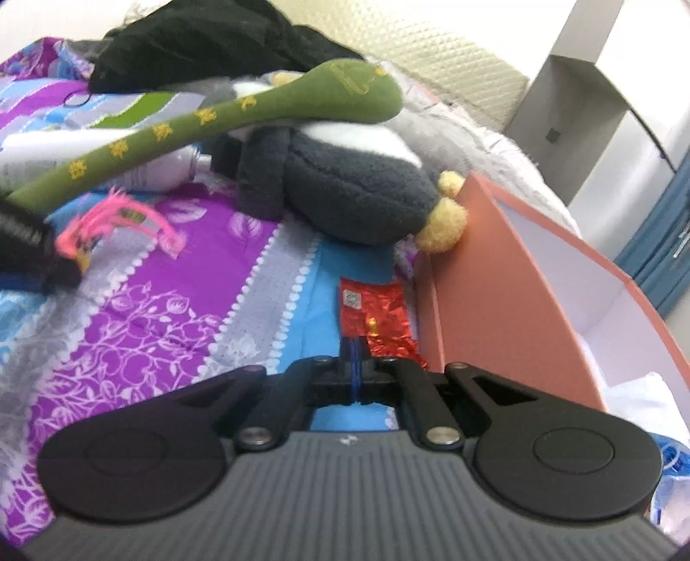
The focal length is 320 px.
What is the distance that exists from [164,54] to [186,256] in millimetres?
412

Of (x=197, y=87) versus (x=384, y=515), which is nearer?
(x=384, y=515)

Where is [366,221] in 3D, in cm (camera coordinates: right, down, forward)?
(1.3, -3.5, 25.2)

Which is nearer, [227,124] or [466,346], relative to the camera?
[466,346]

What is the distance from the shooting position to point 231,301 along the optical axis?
0.706 feet

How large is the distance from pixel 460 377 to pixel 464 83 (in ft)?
6.44

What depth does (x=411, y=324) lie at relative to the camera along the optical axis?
27.1 centimetres

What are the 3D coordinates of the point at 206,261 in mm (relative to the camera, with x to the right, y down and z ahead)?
(-111, -3, 232)

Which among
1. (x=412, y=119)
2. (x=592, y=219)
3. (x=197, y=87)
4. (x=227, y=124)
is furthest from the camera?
(x=592, y=219)

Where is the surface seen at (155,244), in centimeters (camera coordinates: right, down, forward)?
(-15.1, -1.7, 21.7)

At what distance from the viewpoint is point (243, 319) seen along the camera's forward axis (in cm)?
20.7

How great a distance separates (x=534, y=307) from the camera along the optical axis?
141 millimetres

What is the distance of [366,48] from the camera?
1493 millimetres

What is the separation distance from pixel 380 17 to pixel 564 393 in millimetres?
1928

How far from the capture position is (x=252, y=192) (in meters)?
0.28

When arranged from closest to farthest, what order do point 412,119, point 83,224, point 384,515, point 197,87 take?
point 384,515 → point 83,224 → point 197,87 → point 412,119

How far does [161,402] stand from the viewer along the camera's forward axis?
0.06 m

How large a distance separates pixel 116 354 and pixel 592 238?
7.708 ft

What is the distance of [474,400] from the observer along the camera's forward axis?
0.07 m

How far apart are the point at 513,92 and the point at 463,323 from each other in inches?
78.70

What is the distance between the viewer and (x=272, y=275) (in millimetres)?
253

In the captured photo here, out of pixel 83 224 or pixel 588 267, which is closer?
pixel 83 224

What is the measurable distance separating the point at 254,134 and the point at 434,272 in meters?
0.21
